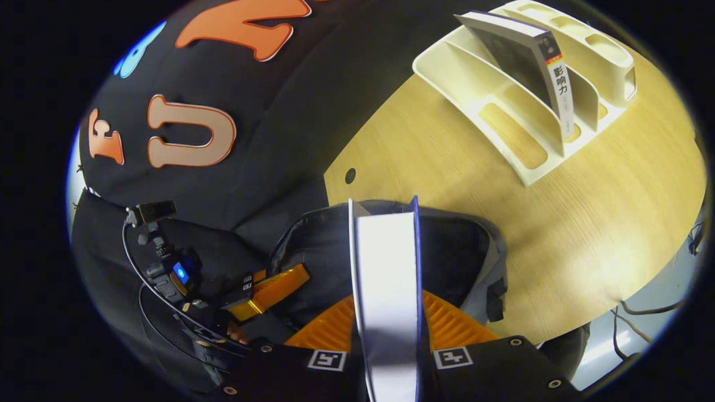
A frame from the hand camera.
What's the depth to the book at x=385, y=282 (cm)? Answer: 10.4
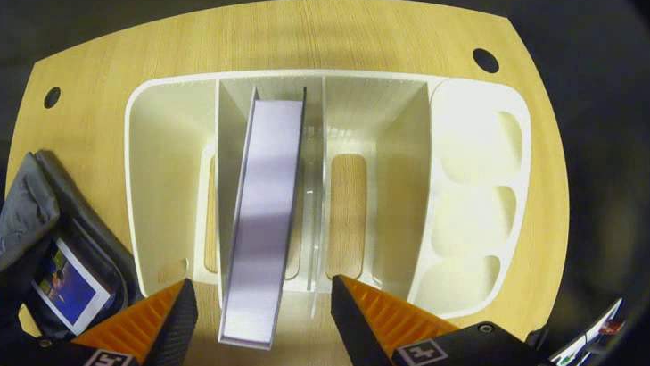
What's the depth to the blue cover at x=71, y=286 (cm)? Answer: 28.4
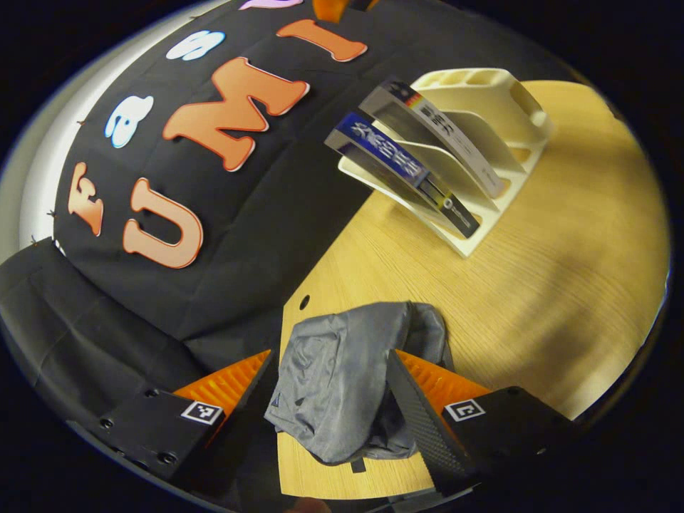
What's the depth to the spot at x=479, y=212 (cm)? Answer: 29.4
